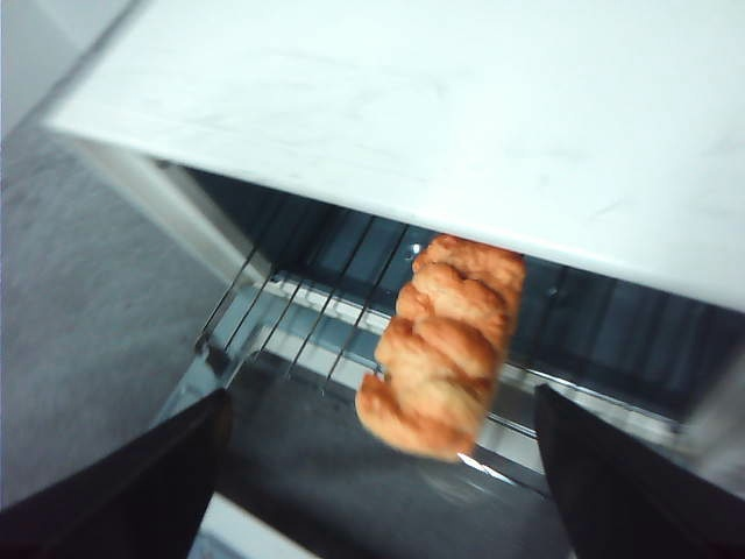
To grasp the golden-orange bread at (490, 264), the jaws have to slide right.
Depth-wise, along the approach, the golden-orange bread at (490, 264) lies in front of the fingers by 0.11 metres.
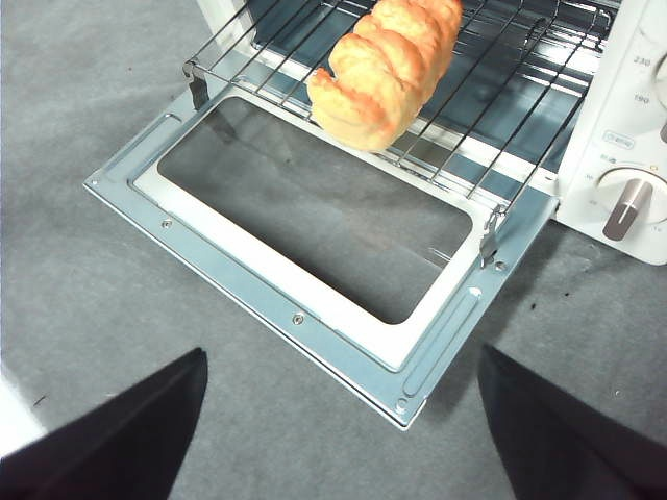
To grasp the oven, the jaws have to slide right.
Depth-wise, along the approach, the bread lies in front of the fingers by 0.16 metres.
